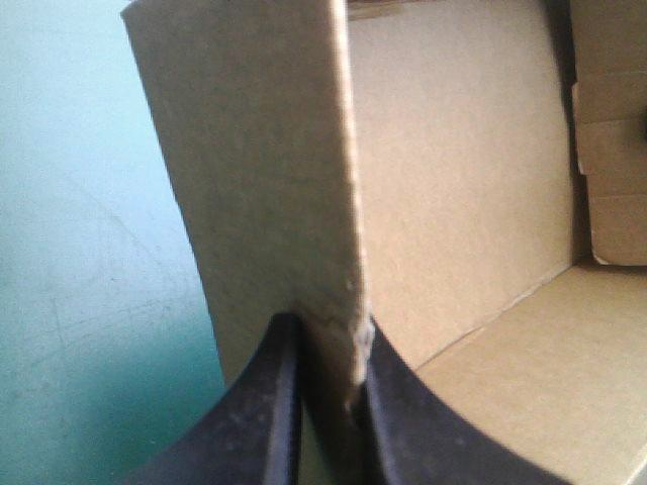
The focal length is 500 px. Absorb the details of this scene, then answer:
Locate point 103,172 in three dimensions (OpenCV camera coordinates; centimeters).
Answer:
(-18.1, -3.8, 42.3)

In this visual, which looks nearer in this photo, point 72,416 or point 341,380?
point 341,380

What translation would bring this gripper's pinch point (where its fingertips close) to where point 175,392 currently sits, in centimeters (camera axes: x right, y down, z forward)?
(-10.7, 9.7, 24.9)

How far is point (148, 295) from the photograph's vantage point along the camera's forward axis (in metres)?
0.393

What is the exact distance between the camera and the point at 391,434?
0.227ft

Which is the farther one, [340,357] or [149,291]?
[149,291]

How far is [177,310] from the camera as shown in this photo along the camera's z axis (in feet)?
1.305

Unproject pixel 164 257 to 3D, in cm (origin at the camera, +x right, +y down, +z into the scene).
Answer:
(-12.8, 3.3, 41.2)

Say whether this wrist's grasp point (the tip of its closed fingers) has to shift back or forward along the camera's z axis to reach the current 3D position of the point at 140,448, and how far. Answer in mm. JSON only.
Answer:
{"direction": "forward", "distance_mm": 224}

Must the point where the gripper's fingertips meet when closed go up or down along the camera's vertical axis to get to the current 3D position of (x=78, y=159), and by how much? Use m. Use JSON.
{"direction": "up", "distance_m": 0.080}

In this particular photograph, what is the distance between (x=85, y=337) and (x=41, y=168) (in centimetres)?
14.2

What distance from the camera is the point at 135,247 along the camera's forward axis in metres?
0.405

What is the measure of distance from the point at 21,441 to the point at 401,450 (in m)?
0.338

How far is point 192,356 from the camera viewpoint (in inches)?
15.21

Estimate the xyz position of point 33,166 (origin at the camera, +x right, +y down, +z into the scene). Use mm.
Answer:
(-225, -41, 398)

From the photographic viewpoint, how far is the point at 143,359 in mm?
370

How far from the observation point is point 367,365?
0.298 ft

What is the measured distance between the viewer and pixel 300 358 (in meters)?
0.103

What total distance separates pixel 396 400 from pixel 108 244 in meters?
0.365

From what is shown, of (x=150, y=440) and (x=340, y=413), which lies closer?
(x=340, y=413)

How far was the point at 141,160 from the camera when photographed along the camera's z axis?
0.444 m

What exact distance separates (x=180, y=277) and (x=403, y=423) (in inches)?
14.24

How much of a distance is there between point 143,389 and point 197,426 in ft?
1.058

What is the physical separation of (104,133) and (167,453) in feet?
1.388

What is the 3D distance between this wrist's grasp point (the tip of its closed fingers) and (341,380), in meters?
0.018
